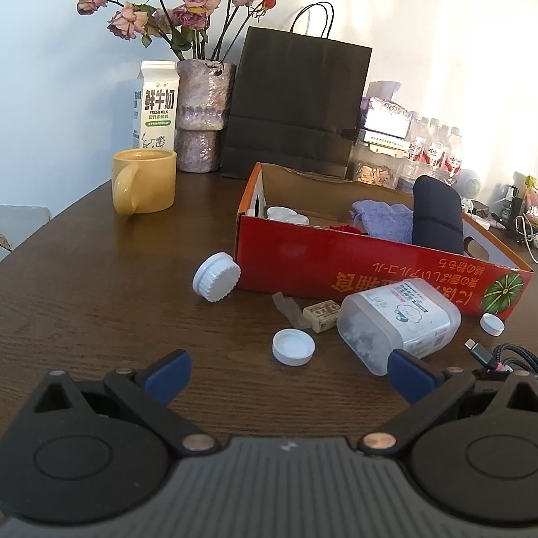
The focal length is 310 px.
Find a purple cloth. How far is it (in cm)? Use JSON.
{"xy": [383, 221], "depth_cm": 35.1}
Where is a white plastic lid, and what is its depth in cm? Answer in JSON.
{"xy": [491, 324], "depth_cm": 28.3}
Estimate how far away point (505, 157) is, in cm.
70.6
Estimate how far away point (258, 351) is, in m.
0.217
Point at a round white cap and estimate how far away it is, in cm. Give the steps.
Position in the image: (214, 279)
Opposite edges: (201, 296), (232, 258)
Size in the image = √((232 - 201)² + (296 - 258)²) = 49 px
Actual size ≈ 3.9 cm
Distance = focal length · actual size / size in the image = 310 · 3.9 / 49 = 24.7 cm
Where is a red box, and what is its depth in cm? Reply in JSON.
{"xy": [297, 260], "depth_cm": 25.7}
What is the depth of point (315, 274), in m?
0.266
